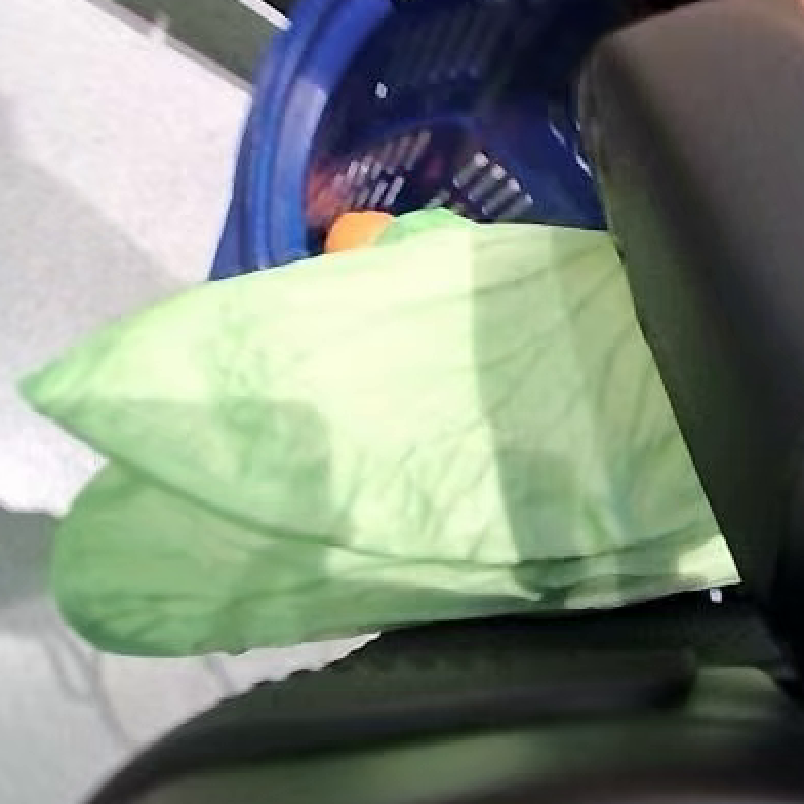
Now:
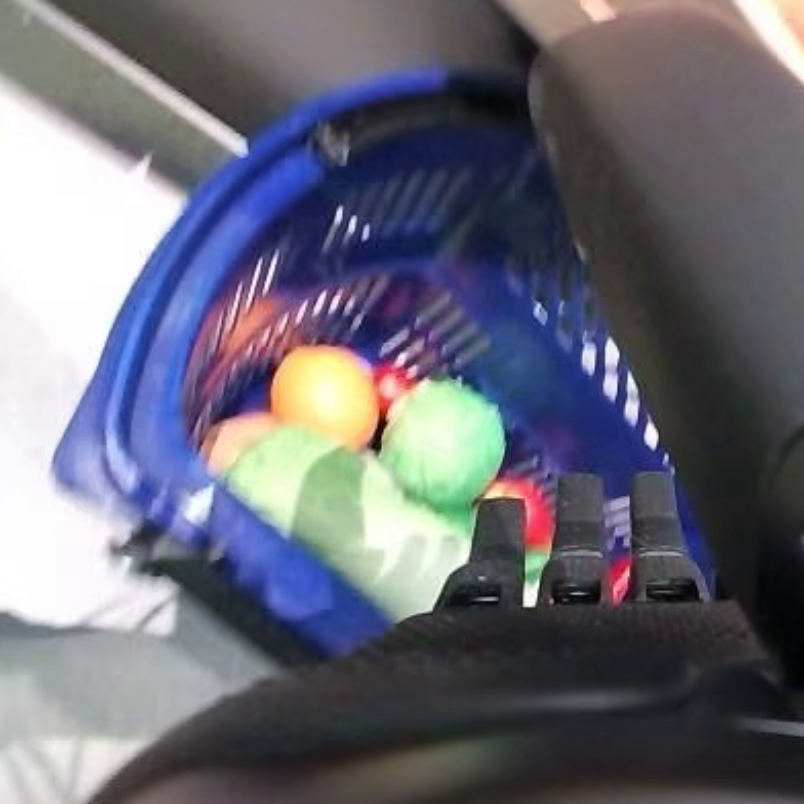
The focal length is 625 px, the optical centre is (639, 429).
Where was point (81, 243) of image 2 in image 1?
[115, 112]
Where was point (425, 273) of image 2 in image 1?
[463, 128]
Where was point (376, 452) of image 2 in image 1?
hidden
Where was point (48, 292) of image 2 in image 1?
[93, 165]
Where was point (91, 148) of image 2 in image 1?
[108, 10]
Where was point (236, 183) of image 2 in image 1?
[317, 18]
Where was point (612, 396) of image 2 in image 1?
hidden
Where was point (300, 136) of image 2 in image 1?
out of view
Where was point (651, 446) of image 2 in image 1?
hidden
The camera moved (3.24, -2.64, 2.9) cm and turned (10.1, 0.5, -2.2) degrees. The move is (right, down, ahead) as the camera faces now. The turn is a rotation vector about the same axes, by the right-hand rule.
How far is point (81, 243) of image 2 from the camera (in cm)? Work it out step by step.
In image 1: (115, 112)
Lens distortion: small
With the camera's turn undone = (115, 112) rotated by (-10.1, -0.5, 2.2) degrees = (153, 221)
Disparity in x = 153 - 81 = 72 px
Pixels from centre = 153 - 639 = -486 px
Depth = (focal length · move right - pixels from centre · move ahead) / disparity = (625 · 3.24 - (-486) · 2.9) / 72 = (2025 - (-1409.4)) / 72 = 3434.4 / 72 = 47.7 cm
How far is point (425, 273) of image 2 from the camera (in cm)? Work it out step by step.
In image 1: (463, 128)
Lens distortion: small
With the camera's turn undone = (463, 128) rotated by (-10.1, -0.5, 2.2) degrees = (478, 248)
Disparity in x = 478 - 425 = 53 px
Pixels from centre = 478 - 639 = -161 px
Depth = (focal length · move right - pixels from centre · move ahead) / disparity = (625 · 3.24 - (-161) · 2.9) / 53 = (2025 - (-466.9)) / 53 = 2491.9 / 53 = 47.0 cm
